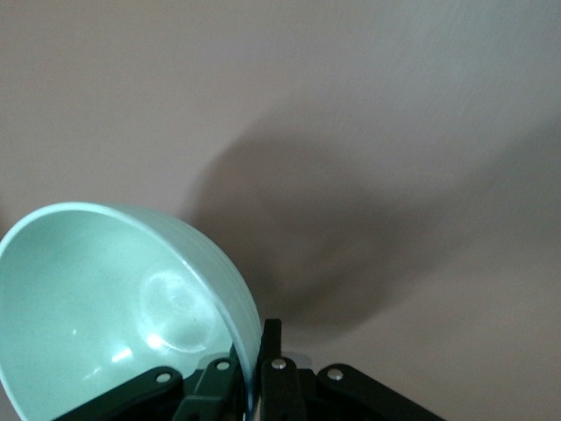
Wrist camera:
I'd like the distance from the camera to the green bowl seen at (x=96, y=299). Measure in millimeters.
About 180 mm from the camera.

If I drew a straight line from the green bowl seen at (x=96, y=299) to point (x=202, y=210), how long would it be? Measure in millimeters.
77 mm

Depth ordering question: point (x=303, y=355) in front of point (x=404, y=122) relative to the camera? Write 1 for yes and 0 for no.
0

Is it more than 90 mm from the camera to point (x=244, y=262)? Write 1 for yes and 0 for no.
1

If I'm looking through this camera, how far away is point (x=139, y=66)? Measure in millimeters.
About 208 mm from the camera.

